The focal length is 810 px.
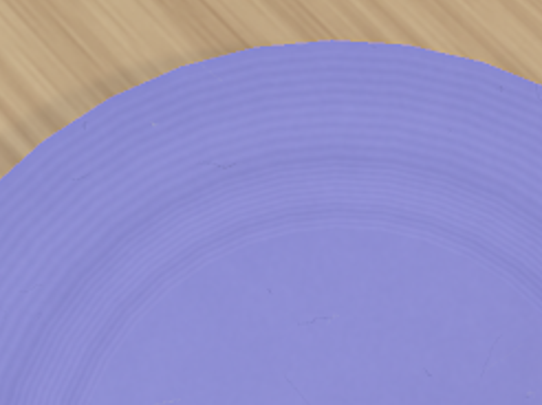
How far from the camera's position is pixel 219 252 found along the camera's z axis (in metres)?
0.24

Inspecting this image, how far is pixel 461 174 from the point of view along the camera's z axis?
0.24m

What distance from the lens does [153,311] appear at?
23.7 centimetres

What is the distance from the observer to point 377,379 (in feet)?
0.76

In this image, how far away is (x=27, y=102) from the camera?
0.26m

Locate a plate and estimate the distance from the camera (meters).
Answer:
(327, 346), 0.234 meters

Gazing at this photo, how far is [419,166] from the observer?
244 mm

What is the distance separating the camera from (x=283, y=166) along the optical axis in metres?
0.24
